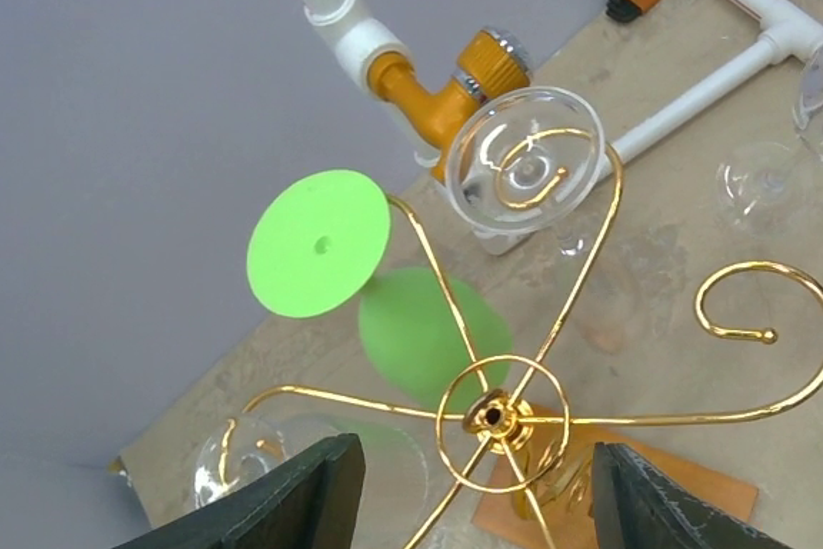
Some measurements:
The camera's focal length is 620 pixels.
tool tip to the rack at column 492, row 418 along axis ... 6.0 cm
